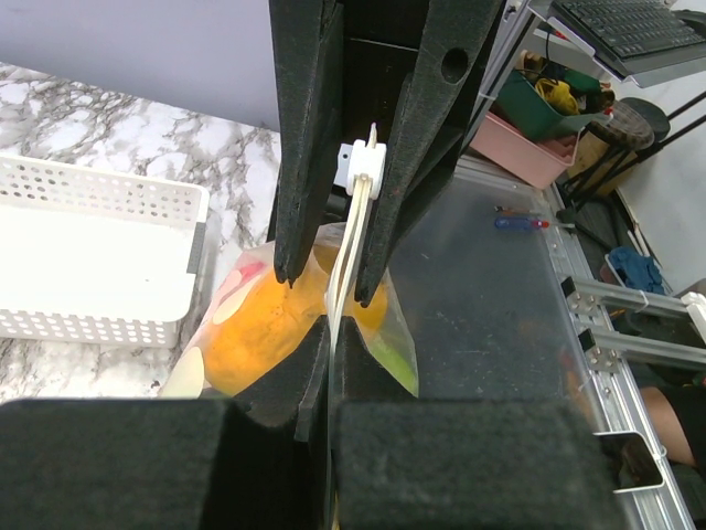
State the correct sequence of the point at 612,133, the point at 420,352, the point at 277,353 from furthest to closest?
the point at 612,133, the point at 420,352, the point at 277,353

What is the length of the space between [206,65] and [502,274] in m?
0.641

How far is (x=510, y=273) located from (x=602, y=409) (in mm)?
261

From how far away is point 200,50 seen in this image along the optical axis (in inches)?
29.03

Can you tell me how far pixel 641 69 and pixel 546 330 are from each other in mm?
403

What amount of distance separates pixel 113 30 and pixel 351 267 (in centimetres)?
80.7

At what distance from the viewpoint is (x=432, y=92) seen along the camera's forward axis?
0.131 m

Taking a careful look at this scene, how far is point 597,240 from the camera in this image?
2387mm

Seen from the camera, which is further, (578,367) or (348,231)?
(578,367)

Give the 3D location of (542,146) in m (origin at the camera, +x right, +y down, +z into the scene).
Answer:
(0.396, -0.265, 0.918)

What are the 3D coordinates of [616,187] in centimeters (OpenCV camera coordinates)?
(160.7, -51.5, 265.5)

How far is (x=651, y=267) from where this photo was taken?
2.249 metres

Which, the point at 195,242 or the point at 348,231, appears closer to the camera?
the point at 348,231

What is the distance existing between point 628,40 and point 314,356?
2.227ft

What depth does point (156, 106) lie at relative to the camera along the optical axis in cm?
76.8

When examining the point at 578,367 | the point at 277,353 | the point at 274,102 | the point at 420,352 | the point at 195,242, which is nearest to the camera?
the point at 277,353

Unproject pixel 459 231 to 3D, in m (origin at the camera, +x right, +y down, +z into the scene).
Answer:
(0.191, -0.073, 0.806)

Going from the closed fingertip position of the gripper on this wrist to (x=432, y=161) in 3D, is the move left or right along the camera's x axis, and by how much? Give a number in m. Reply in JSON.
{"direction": "right", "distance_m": 0.035}

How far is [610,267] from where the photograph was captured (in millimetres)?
2187

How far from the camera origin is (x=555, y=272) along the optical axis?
2.693ft

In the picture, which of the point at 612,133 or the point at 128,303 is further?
the point at 612,133

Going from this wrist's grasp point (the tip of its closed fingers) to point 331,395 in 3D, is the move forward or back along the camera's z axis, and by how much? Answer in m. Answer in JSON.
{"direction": "back", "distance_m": 0.066}

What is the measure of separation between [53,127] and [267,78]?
13.93 inches

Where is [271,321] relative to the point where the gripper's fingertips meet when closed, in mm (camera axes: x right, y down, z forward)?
(-27, 1, 22)

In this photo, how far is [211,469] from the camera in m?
0.033

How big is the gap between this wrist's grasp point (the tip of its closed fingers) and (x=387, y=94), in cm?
9.4

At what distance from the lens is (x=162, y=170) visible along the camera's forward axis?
2.236 feet
